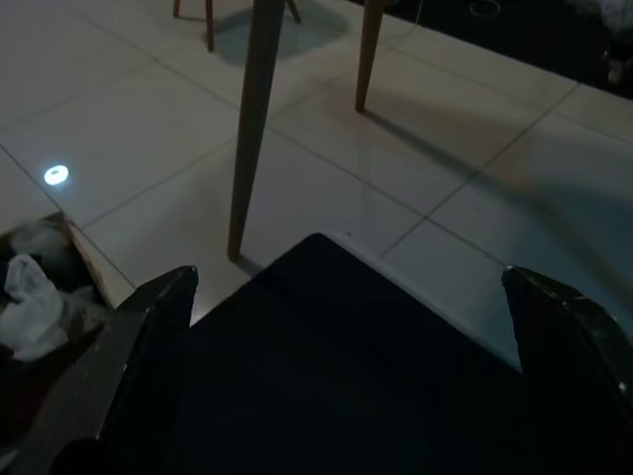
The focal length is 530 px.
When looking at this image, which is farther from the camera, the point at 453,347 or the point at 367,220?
the point at 367,220

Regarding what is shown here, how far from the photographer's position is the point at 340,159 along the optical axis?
3.350 ft

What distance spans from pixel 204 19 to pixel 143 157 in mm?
582

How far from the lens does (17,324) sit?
617mm

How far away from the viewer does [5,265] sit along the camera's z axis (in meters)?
0.70

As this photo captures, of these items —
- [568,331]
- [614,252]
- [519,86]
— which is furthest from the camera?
[519,86]

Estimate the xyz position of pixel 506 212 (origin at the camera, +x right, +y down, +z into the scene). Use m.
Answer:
(0.334, -0.044, 0.914)

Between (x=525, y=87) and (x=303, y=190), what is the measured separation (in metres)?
0.59

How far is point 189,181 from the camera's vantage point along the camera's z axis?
0.99 meters

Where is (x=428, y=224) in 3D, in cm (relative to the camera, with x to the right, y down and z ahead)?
(19.3, -2.4, 90.2)

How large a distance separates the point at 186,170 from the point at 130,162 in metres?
0.12

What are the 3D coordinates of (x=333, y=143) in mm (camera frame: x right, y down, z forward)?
(34, -190, 1056)

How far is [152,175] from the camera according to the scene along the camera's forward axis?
1.01 m

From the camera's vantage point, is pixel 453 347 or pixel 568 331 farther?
pixel 453 347

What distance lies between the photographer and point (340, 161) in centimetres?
101.8

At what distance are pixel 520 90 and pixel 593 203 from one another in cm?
36.6

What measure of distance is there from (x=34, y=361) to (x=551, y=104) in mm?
1070

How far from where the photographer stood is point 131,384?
0.07 m

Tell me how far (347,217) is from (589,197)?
438 millimetres

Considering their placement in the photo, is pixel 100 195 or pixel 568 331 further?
pixel 100 195

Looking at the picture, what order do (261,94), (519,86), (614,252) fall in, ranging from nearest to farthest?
(261,94), (614,252), (519,86)

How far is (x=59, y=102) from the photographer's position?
1180mm

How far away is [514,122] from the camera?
108.4cm
